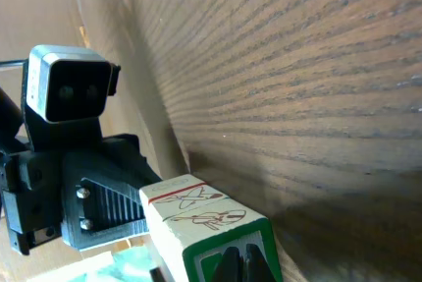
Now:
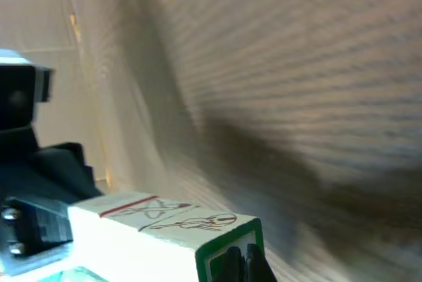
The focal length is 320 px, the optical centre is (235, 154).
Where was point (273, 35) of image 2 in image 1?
[210, 23]
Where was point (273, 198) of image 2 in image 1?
[230, 174]
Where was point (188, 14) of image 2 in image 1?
[157, 12]
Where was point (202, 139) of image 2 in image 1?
[180, 128]
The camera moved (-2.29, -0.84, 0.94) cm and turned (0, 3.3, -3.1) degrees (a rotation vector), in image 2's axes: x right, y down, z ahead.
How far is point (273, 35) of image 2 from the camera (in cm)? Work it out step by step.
Same point in image 1: (210, 23)
Lens distortion: small
With the camera's turn undone = (210, 23) rotated by (0, -3.3, 3.1) degrees = (199, 21)
Disparity in x = 199 - 273 = -74 px
Pixels from centre = 199 - 235 = -36 px
Depth = (focal length * move right - pixels from centre * move ahead) / disparity = (320 * (-2.29) - (-36) * 0.94) / (-74) = (-732.8 - (-33.84)) / (-74) = -698.96 / (-74) = 9.4 cm
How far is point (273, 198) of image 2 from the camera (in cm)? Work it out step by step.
Same point in image 1: (230, 174)
Lens distortion: small
With the camera's turn undone = (230, 174) rotated by (0, -3.3, 3.1) degrees = (210, 173)
Disparity in x = 210 - 273 = -63 px
Pixels from centre = 210 - 235 = -25 px
Depth = (focal length * move right - pixels from centre * move ahead) / disparity = (320 * (-2.29) - (-25) * 0.94) / (-63) = (-732.8 - (-23.5)) / (-63) = -709.3 / (-63) = 11.3 cm
